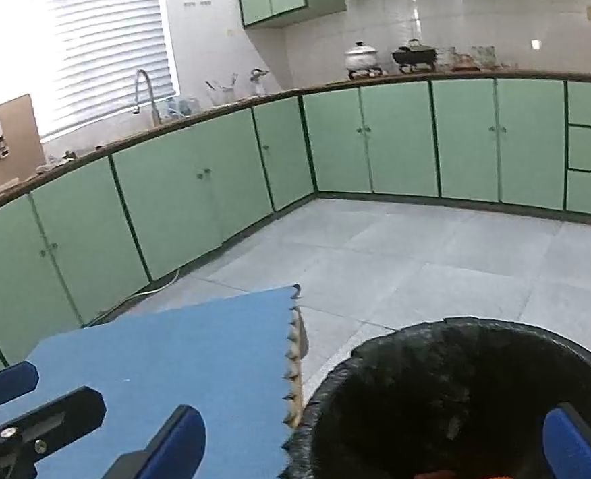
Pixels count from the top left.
So how far away from us is the bin @ (475, 461) in this picture? -> About 46 cm
